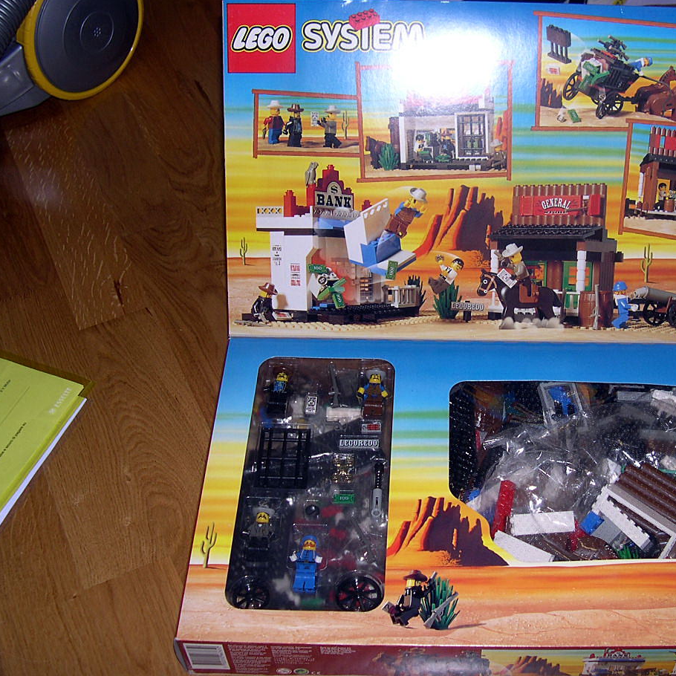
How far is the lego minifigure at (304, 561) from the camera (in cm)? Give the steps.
Endpoints: (308, 535), (308, 594)
Real size ~ 4.5 cm
Size in pixels = 594 - 535 = 59 px
Focal length ~ 1040 px
Depth = focal length * real size / size in pixels = 1040 * 4.5 / 59 = 79.3 cm
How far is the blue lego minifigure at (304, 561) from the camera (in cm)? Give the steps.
Endpoints: (307, 535), (304, 593)
Real size ~ 4.5 cm
Size in pixels = sqrt((307 - 304)**2 + (593 - 535)**2) = 58 px
Depth = focal length * real size / size in pixels = 1040 * 4.5 / 58 = 80.7 cm
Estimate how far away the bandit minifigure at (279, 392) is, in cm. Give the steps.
Endpoints: (283, 368), (274, 418)
Real size ~ 4.4 cm
Size in pixels = sqrt((283 - 274)**2 + (418 - 368)**2) = 51 px
Depth = focal length * real size / size in pixels = 1040 * 4.4 / 51 = 89.7 cm
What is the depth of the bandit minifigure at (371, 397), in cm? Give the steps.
Endpoints: (368, 374), (380, 418)
Real size ~ 3.9 cm
Size in pixels = sqrt((380 - 368)**2 + (418 - 374)**2) = 46 px
Depth = focal length * real size / size in pixels = 1040 * 3.9 / 46 = 88.2 cm
